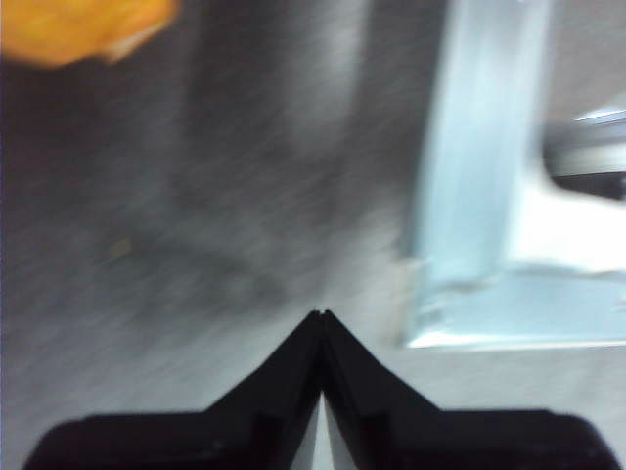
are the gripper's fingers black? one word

yes

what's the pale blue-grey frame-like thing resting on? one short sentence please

it's resting on a dark grey surface.

So is the spot at pixel x=173, y=120 further from the camera than 81 millimetres, would you say? Reply YES or NO.

YES.

Estimate the real-world distance between the point near x=77, y=24 and the point near x=469, y=295. Use mm. A rough figure will do.

97 millimetres.

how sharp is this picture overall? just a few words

pretty blurry and out of focus

which of the point near x=469, y=295 and the point near x=77, y=24 does the camera see from farther away

The point near x=469, y=295.

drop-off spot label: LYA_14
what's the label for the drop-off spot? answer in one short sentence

the drop-off spot label is LYA_14.

